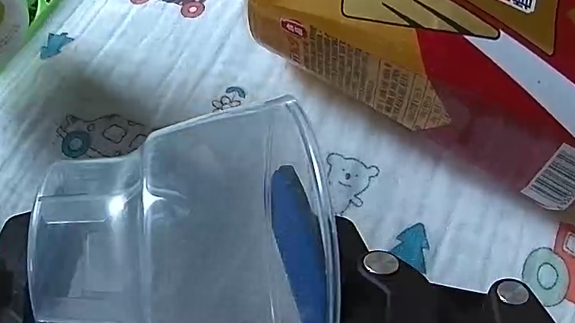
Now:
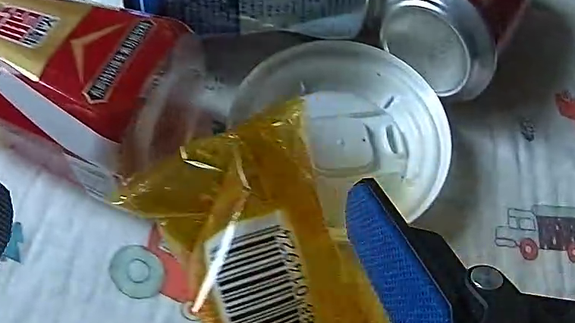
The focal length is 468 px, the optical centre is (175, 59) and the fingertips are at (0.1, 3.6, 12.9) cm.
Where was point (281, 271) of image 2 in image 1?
out of view
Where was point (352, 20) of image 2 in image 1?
out of view
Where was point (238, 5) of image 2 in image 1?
out of view
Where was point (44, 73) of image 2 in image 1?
[556, 46]
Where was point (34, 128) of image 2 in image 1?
[536, 110]
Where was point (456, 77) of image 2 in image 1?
out of view
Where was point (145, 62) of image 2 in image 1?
out of view
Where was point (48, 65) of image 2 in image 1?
[556, 37]
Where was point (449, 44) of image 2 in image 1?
out of view
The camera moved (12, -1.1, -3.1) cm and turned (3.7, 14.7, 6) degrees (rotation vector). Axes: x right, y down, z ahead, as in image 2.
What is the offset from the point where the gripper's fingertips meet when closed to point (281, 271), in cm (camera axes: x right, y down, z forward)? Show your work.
In image 1: out of view, so can't triangulate
Estimated depth: about 10.2 cm
Right of the camera: about 2.5 cm
Down from the camera: about 5.1 cm
Offset = (right, down, depth) - fingertips = (2.5, 5.1, 10.2) - (0.1, 3.6, 12.9) = (2.4, 1.5, -2.7) cm
Between the fingers? maybe
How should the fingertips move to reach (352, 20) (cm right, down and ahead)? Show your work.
In image 1: out of view, so can't triangulate
Estimated depth: about 19.5 cm
Right of the camera: about 7.8 cm
Down from the camera: about -1.7 cm
Offset = (right, down, depth) - fingertips = (7.8, -1.7, 19.5) - (0.1, 3.6, 12.9) = (7.7, -5.3, 6.6) cm
Between the fingers? no
